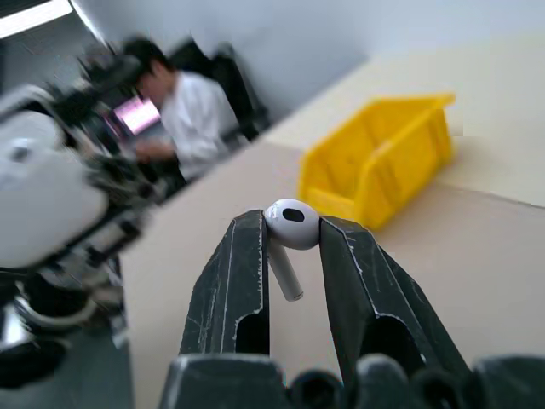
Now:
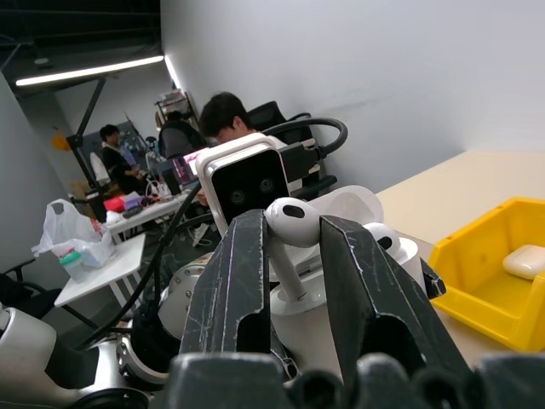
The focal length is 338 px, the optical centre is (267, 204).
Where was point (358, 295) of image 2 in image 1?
on the gripper
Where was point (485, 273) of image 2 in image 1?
[354, 172]
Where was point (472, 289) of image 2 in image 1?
[343, 188]
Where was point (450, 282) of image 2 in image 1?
[322, 185]
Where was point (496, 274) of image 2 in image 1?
[364, 171]
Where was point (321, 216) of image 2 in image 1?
on the gripper
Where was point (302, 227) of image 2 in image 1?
moved
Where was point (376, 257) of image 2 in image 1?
on the gripper
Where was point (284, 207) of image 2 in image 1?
on the gripper
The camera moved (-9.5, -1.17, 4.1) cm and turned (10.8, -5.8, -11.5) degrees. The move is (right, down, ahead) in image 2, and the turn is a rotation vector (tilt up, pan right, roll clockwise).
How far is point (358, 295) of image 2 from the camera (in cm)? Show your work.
Same point in image 1: it moves with the camera, so can't triangulate
Depth ≈ 6.5 cm
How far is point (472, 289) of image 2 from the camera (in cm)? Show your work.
Same point in image 1: (343, 188)
Lens distortion: small
Without the rotation = (343, 188) rotated by (-10.8, 5.8, 11.5) degrees = (376, 272)
Disparity in x = 376 − 472 = -96 px
Pixels from centre = 376 − 267 = 109 px
Depth = (focal length × move right − pixels from centre × move ahead) ÷ disparity = (338 × (-9.5) − 109 × 4.1) ÷ (-96) = (-3211 − 446.9) ÷ (-96) = -3657.9 ÷ (-96) = 38.1 cm
